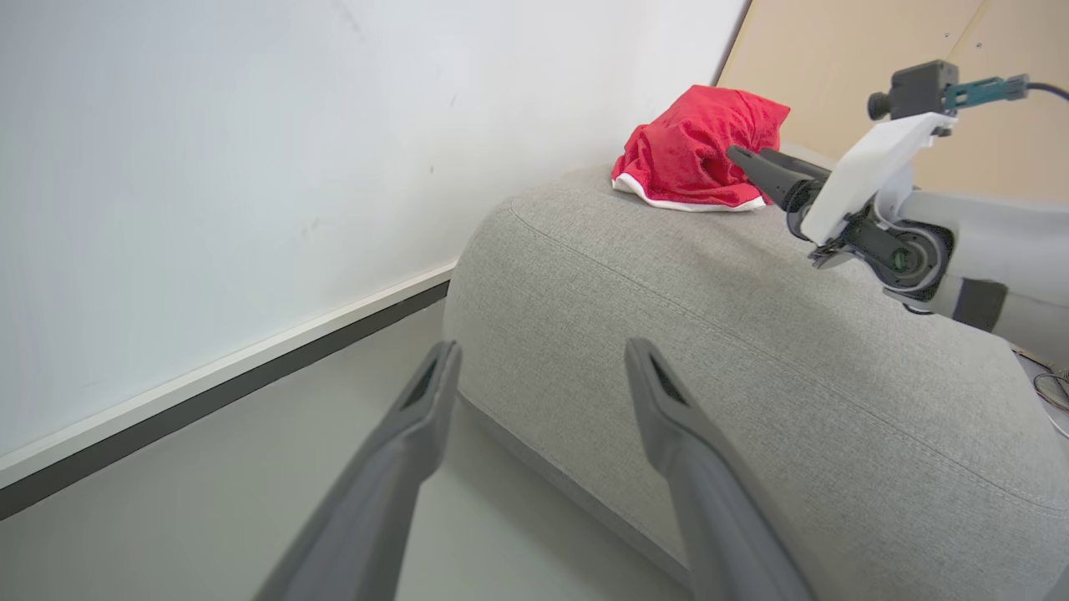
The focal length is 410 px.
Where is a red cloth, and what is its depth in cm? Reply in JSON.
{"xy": [685, 172], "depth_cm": 38.1}
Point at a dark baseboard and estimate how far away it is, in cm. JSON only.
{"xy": [98, 456], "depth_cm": 39.1}
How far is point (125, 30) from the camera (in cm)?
27.1
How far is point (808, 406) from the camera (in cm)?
27.8
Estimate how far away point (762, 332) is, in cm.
30.2
